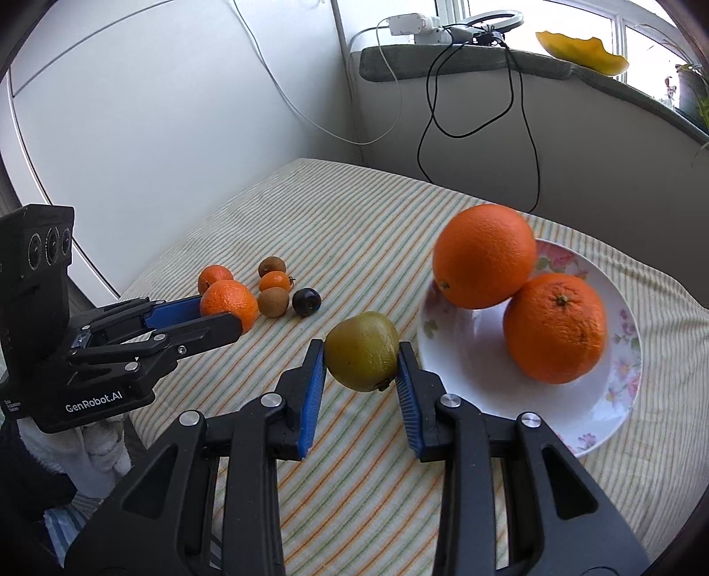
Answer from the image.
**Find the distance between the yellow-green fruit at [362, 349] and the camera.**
10.1 centimetres or so.

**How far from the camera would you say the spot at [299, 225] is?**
It's about 31.7 centimetres away.

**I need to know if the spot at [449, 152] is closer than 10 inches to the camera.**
Nope.

